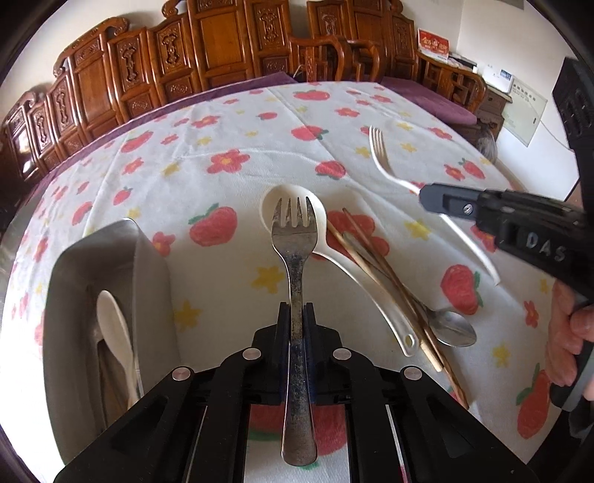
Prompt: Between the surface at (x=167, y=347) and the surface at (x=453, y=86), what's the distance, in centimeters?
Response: 148.9 centimeters

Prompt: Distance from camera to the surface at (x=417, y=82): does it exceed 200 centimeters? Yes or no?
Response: No

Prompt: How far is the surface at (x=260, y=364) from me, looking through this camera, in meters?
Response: 0.077 meters

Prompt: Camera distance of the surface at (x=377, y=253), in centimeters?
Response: 18.3 centimeters

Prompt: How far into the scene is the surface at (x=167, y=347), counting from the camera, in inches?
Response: 5.0 inches

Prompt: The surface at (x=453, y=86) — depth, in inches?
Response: 30.1 inches

